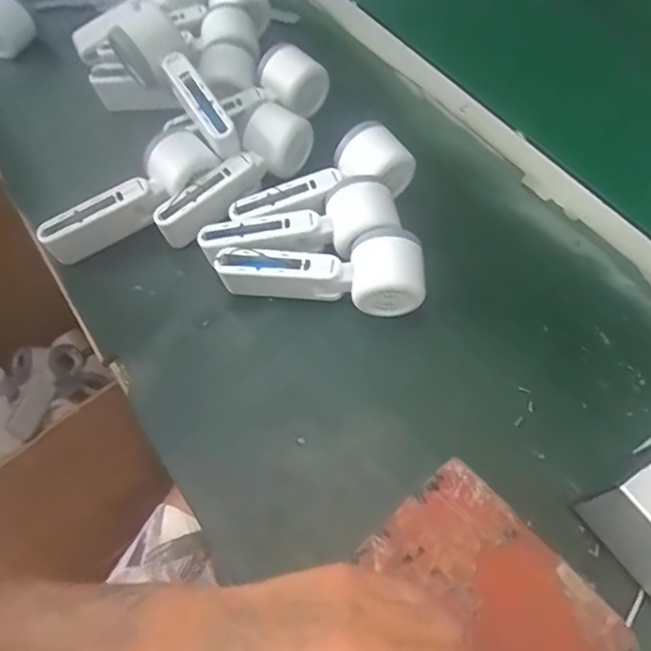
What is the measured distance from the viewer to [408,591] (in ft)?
0.894

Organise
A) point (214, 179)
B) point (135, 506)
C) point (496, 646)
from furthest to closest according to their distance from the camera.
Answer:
1. point (135, 506)
2. point (214, 179)
3. point (496, 646)

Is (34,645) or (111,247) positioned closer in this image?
(34,645)

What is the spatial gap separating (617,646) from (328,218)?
0.350 m

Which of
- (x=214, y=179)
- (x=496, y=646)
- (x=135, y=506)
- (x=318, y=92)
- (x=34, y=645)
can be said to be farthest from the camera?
(x=135, y=506)

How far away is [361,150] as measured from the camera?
0.487 m

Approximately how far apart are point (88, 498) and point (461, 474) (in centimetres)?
43.9

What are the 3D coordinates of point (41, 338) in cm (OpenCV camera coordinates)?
(-47.4, 2.2, 91.1)

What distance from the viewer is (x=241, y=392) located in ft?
1.542

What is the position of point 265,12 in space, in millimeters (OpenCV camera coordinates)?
(-67, -350, 609)

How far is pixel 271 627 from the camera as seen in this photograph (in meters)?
0.256

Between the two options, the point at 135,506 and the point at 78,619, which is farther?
the point at 135,506

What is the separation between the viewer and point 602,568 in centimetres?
36.5

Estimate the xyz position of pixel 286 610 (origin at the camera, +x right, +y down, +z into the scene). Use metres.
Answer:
(-0.019, 0.136, 0.260)

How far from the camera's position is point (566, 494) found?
384 millimetres

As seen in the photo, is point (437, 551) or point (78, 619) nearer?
point (78, 619)

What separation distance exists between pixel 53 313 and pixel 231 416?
54.5 centimetres

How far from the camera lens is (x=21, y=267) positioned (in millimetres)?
742

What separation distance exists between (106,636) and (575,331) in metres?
0.385

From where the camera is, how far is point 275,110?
49.0cm

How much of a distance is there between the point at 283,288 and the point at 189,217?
10.7cm

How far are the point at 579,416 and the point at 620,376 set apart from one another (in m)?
0.048

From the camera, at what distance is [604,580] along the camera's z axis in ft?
1.188
